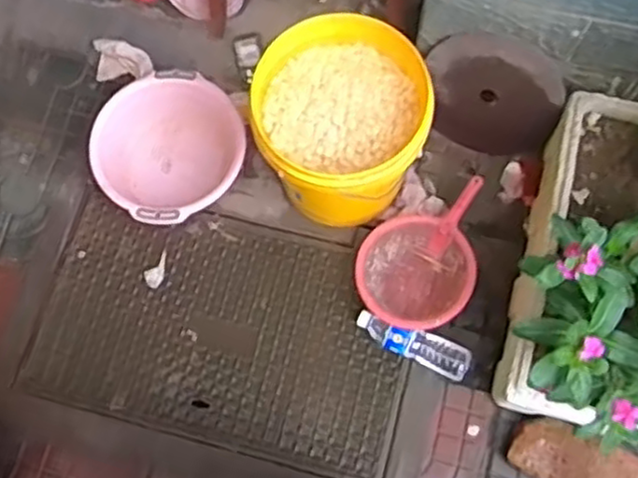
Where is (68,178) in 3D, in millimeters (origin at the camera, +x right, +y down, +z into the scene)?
(-545, -130, 1530)

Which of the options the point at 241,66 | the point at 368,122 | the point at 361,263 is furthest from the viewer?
the point at 241,66

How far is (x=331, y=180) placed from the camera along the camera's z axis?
1171 millimetres

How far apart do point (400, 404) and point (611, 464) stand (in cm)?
37.7

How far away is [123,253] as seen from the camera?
1.484m

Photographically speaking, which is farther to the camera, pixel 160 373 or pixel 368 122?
pixel 160 373

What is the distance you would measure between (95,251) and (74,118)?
12.40 inches

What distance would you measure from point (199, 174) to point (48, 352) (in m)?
0.478

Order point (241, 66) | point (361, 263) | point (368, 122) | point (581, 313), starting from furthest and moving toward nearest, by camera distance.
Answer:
point (241, 66)
point (361, 263)
point (368, 122)
point (581, 313)

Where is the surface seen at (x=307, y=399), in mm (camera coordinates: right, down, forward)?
(-23, 311, 1373)

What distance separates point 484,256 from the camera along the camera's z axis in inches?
55.37

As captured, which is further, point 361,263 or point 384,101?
point 361,263

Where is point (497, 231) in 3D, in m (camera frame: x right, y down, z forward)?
(0.349, -0.013, 1.400)

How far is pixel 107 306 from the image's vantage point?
145.4 centimetres

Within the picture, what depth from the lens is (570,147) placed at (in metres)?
1.256

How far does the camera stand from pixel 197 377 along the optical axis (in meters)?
1.410

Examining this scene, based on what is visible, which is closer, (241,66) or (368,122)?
(368,122)

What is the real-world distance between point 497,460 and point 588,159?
1.854ft

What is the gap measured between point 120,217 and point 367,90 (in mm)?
610

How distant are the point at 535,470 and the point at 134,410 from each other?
2.484 ft

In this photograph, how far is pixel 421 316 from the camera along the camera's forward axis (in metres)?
1.358

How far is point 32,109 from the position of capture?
5.164 ft

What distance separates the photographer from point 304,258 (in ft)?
4.782
